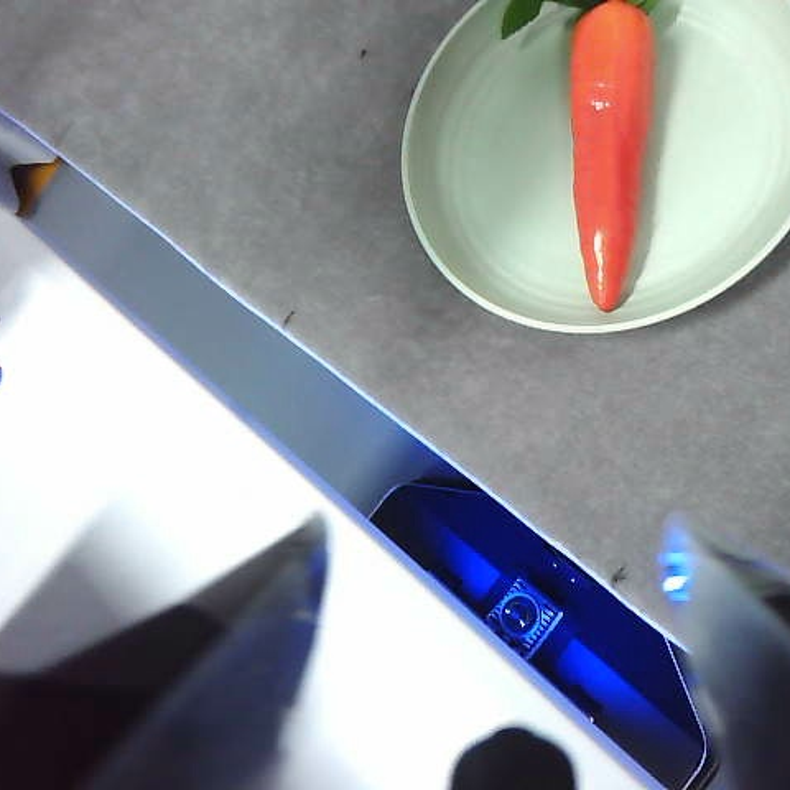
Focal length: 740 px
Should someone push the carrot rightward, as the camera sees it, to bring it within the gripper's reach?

no

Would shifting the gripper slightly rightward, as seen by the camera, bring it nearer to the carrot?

yes

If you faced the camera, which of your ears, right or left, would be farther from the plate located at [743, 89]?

right

